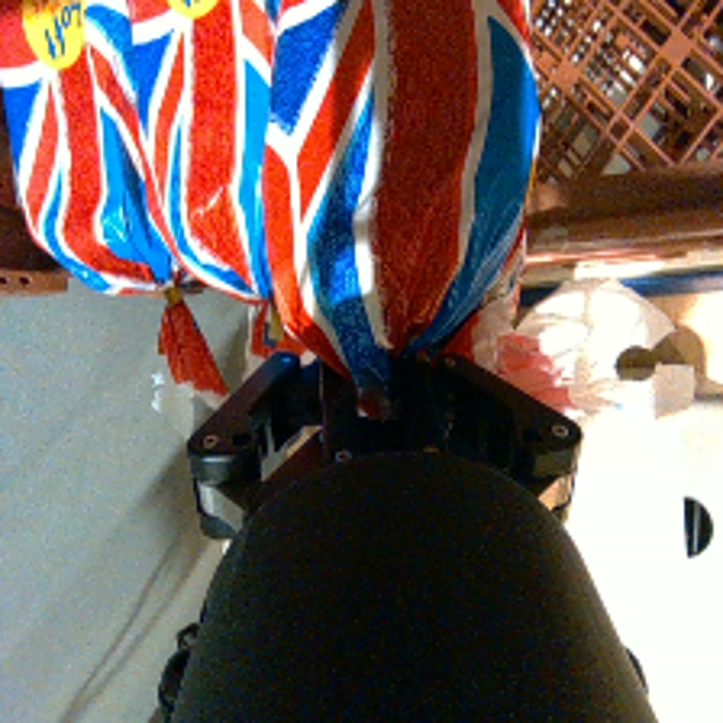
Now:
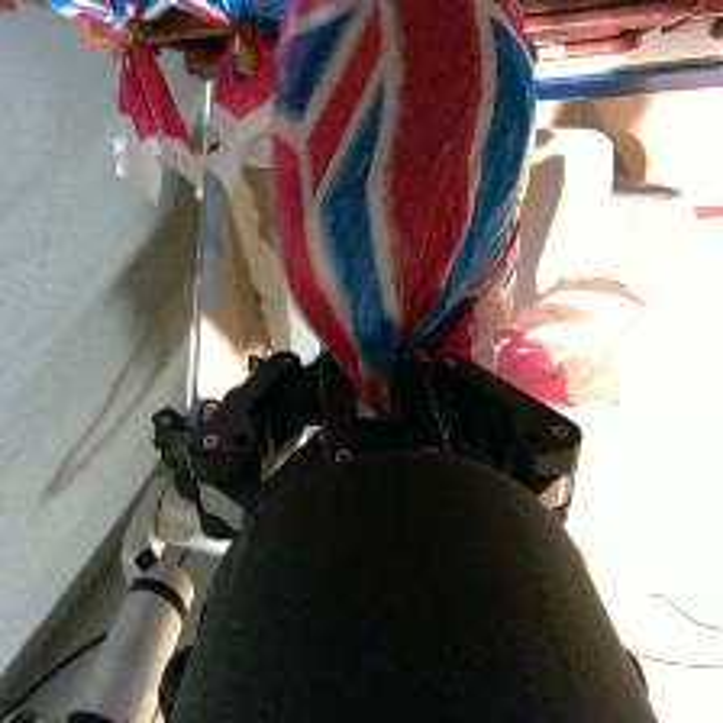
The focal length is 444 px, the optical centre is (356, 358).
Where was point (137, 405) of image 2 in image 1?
[165, 607]
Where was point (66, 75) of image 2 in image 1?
[118, 311]
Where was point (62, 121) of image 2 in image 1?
[111, 351]
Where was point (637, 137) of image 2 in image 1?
[690, 328]
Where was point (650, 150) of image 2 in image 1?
[707, 341]
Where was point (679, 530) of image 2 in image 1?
out of view
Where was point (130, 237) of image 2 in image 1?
[170, 440]
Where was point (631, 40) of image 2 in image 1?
[670, 249]
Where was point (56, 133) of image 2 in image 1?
[104, 363]
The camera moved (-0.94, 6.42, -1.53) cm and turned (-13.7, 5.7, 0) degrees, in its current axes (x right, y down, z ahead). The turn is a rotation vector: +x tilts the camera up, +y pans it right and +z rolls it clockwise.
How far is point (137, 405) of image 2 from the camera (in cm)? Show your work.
In image 1: (165, 607)
Lens distortion: too large to triangulate
Depth by eye ≈ 67.4 cm
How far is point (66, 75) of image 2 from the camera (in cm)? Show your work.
In image 1: (118, 311)
Lens distortion: too large to triangulate
Depth by eye ≈ 41.6 cm
